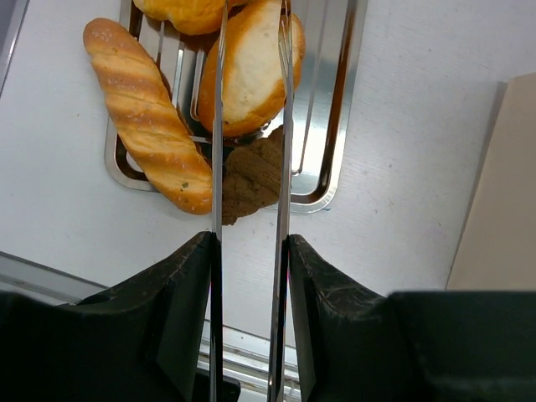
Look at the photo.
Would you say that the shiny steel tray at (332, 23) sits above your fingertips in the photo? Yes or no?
Yes.
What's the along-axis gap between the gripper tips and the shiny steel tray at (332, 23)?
About 30.3 cm, forward only.
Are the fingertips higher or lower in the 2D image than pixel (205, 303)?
In the 2D image, the fingertips appear higher than pixel (205, 303).
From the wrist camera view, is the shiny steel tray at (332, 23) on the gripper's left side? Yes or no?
no
